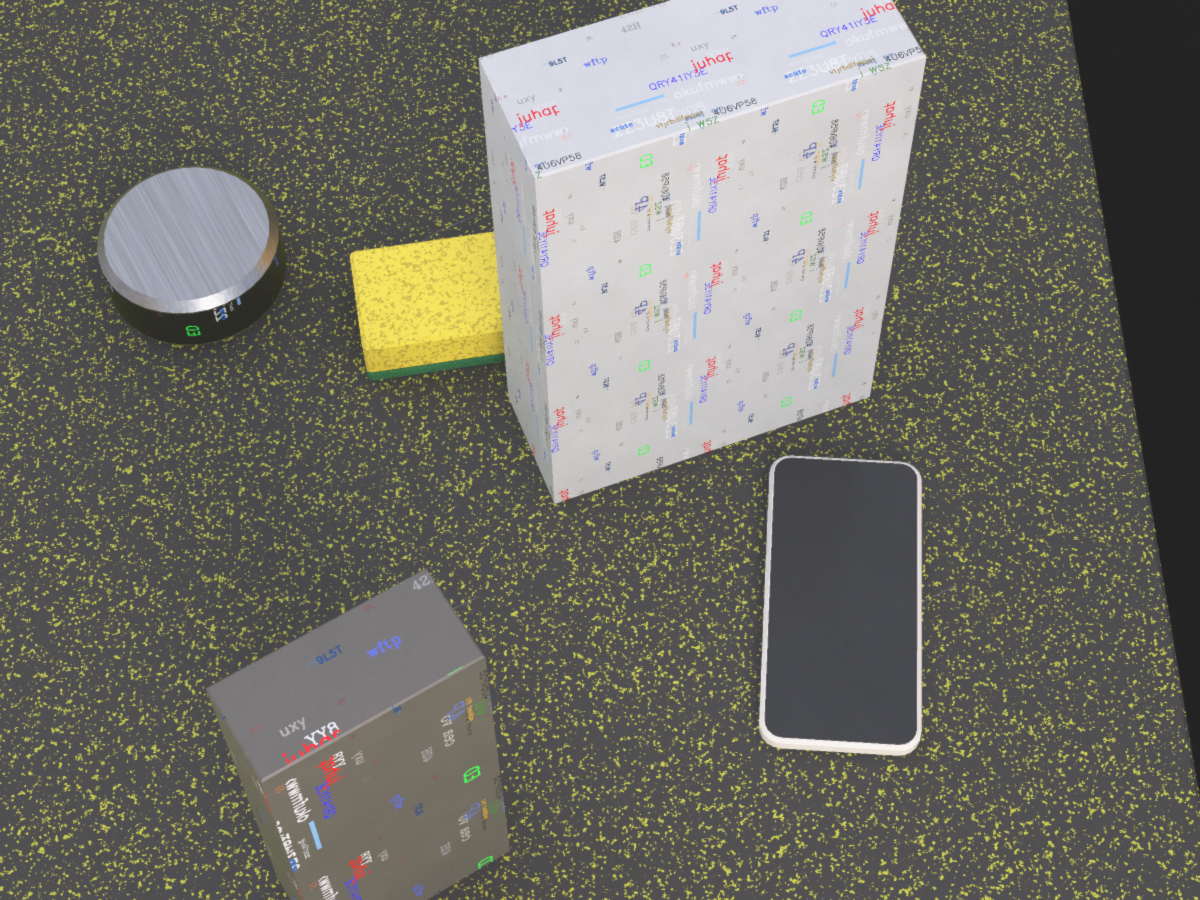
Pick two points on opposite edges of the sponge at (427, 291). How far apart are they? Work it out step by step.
Physical span ≈ 6.1 cm
Endpoints: (421, 242), (439, 370)
Span in the image = √((439 − 421)² + (370 − 242)²) = 129 px
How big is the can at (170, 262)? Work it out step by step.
Physical span ≈ 8.3 cm
Endpoints: (106, 284), (278, 227)
Span in the image = √((278 − 106)² + (284 − 227)²) = 181 px
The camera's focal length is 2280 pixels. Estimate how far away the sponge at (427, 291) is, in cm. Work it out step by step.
Distance = focal length × physical span / span in the image = 2280 × 6.1 / 129 = 107.8 cm
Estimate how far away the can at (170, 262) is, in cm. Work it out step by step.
Distance = focal length × physical span / span in the image = 2280 × 8.3 / 181 = 104.6 cm
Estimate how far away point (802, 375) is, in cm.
101.5
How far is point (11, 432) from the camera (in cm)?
105.2
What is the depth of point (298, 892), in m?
0.865
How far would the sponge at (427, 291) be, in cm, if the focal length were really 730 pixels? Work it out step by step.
Distance = focal length × physical span / span in the image = 730 × 6.1 / 129 = 34.5 cm
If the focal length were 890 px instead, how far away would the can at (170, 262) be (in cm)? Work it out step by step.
Distance = focal length × physical span / span in the image = 890 × 8.3 / 181 = 40.8 cm
